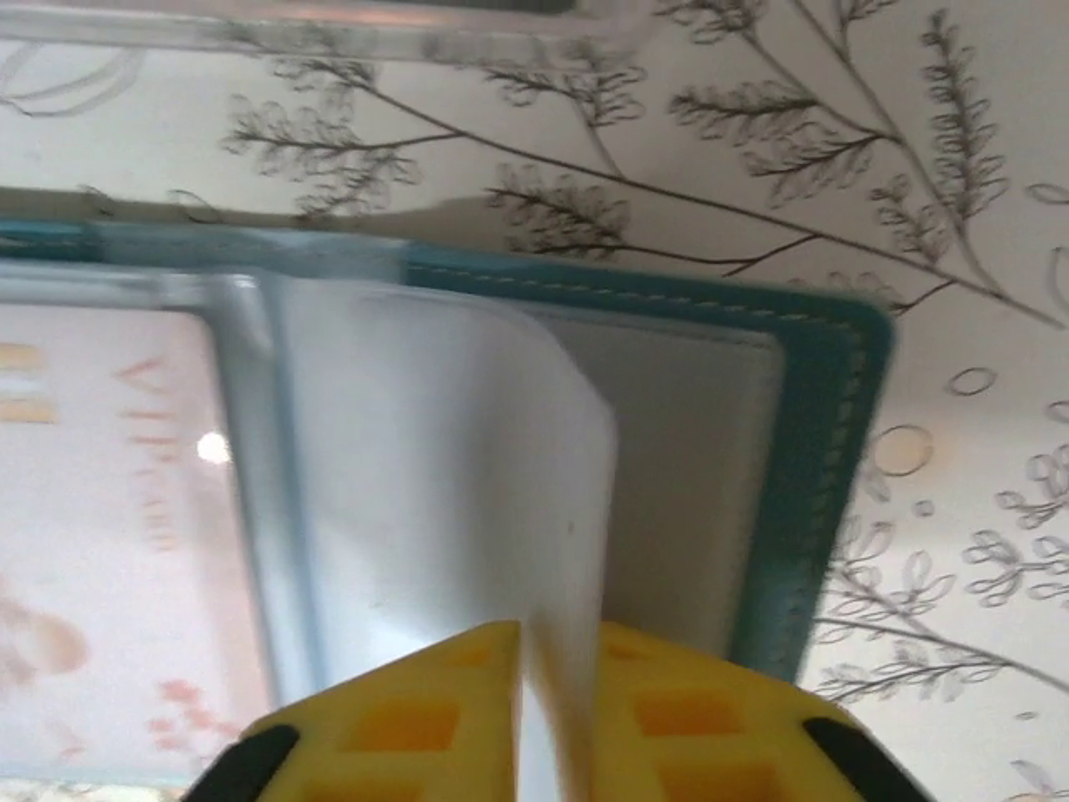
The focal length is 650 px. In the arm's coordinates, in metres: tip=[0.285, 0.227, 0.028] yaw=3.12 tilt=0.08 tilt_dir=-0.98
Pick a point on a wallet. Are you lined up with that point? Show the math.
Wallet: pixel (835, 453)
Where the gripper would land: (547, 646)
Gap right in the picture ≈ 0.042 m
Gap up in the picture ≈ 0.024 m
Picture right, in the arm's axes = (cos(yaw), sin(yaw)) = (cos(3.12), sin(3.12)) = (-1.000, 0.022)
Picture up, in the arm's axes = (-sin(yaw), cos(yaw)) = (-0.022, -1.000)
Move = gap right × picture right + gap up × picture up = 0.042 × (-1.000, 0.022) + 0.024 × (-0.022, -1.000) = (-0.043, -0.023) m
Goal = tip + move = (0.285, 0.227) + (-0.043, -0.023) = (0.242, 0.204) m
Length of the move = √((-0.043)² + (-0.023)²) = 0.049 m
Lined up (within 0.02 m)? 0.049 ≥ 0.02, so no
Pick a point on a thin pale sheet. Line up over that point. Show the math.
Thin pale sheet: pixel (453, 466)
Where the gripper would land: (547, 646)
Gap right in the picture ≈ -0.014 m
Gap up in the picture ≈ 0.024 m
Picture right, in the arm's axes = (cos(yaw), sin(yaw)) = (cos(3.12), sin(3.12)) = (-1.000, 0.022)
Picture up, in the arm's axes = (-sin(yaw), cos(yaw)) = (-0.022, -1.000)
Move = gap right × picture right + gap up × picture up = -0.014 × (-1.000, 0.022) + 0.024 × (-0.022, -1.000) = (0.013, -0.024) m
Goal = tip + move = (0.285, 0.227) + (0.013, -0.024) = (0.298, 0.203) m
Length of the move = √(0.013² + (-0.024)²) = 0.027 m
Lined up before the move (within 0.02 m)? 0.027 ≥ 0.02, so no
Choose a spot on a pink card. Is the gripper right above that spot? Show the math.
Pink card: pixel (102, 535)
Where the gripper would land: (547, 646)
Gap right in the picture ≈ -0.069 m
Gap up in the picture ≈ 0.012 m
Picture right, in the arm's axes = (cos(yaw), sin(yaw)) = (cos(3.12), sin(3.12)) = (-1.000, 0.022)
Picture up, in the arm's axes = (-sin(yaw), cos(yaw)) = (-0.022, -1.000)
Move = gap right × picture right + gap up × picture up = -0.069 × (-1.000, 0.022) + 0.012 × (-0.022, -1.000) = (0.069, -0.014) m
Goal = tip + move = (0.285, 0.227) + (0.069, -0.014) = (0.354, 0.213) m
Length of the move = √(0.069² + (-0.014)²) = 0.070 m
Lined up (within 0.02 m)? 0.070 ≥ 0.02, so no
